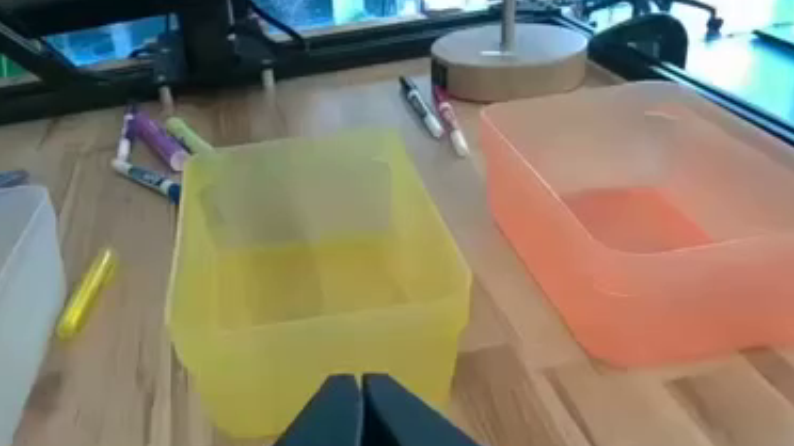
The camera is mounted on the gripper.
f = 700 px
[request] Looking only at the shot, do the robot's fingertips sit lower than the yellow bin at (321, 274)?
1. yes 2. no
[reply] 1. yes
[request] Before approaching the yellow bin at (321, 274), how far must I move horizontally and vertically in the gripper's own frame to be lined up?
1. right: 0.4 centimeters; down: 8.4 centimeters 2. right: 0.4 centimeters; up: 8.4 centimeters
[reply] 1. right: 0.4 centimeters; down: 8.4 centimeters
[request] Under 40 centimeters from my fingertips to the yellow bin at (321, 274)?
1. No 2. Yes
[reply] 2. Yes
